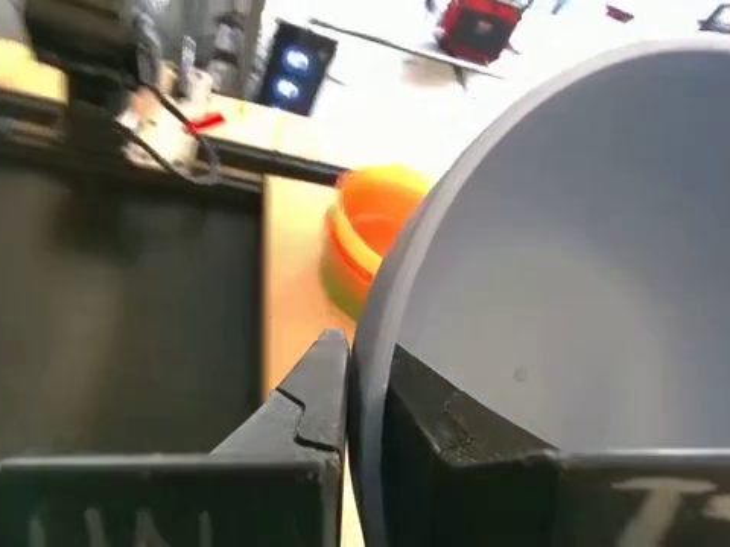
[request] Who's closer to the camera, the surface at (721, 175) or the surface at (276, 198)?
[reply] surface at (721, 175)
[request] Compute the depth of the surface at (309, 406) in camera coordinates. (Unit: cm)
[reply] 7.0
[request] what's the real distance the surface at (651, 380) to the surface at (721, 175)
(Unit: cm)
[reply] 6.3
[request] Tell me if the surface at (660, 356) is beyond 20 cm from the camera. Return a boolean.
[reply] false
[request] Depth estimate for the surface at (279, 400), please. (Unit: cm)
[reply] 7.1
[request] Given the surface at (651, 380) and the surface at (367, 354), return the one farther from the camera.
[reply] surface at (651, 380)
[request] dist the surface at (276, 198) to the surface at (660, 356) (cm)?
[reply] 30.5
